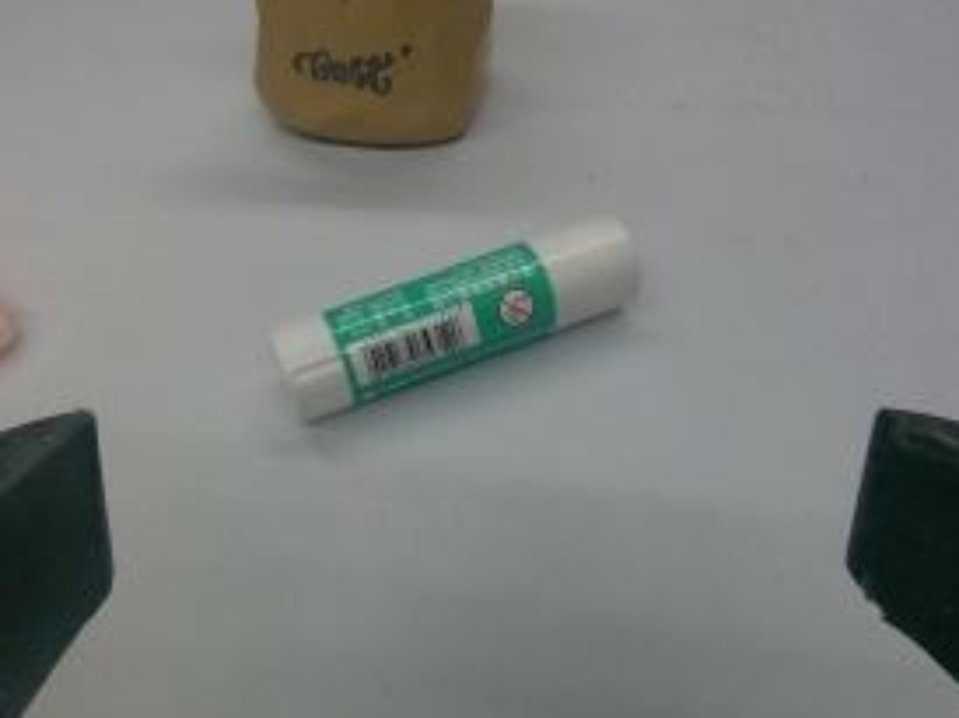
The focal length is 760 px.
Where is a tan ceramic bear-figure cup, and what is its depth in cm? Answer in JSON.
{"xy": [372, 33], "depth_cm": 22.4}
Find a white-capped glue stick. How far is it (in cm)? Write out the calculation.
Pixel: (533, 288)
Endpoints: (284, 377), (634, 254)
Span in the image = sqrt((634 - 284)^2 + (377 - 254)^2) = 371 px
True span ≈ 9.4 cm
Depth = focal length * true span / span in the image = 760 * 9.4 / 371 = 19.3 cm
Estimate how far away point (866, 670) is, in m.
0.152
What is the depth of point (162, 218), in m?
0.253
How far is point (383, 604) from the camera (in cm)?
16.9
